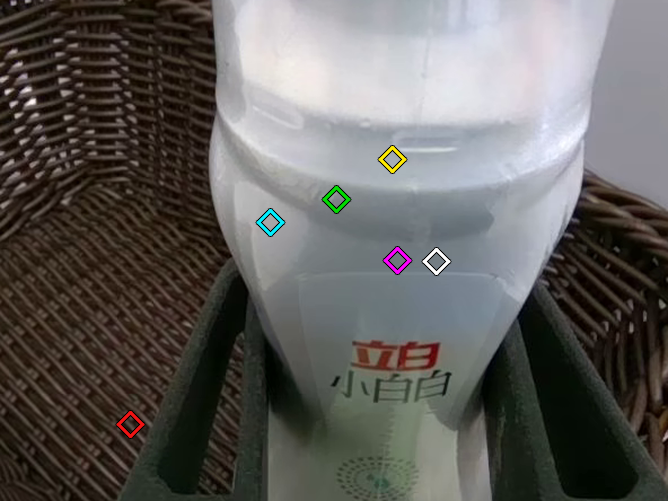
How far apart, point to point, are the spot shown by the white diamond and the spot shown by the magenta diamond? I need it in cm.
0.4
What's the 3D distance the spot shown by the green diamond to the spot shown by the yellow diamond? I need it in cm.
0.7
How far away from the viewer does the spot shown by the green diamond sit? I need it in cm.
7.6
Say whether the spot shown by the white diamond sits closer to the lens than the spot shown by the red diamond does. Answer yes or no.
Yes.
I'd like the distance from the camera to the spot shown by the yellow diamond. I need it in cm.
7.4
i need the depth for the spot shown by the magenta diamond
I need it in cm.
7.9
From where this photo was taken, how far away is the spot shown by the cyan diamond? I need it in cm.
8.1
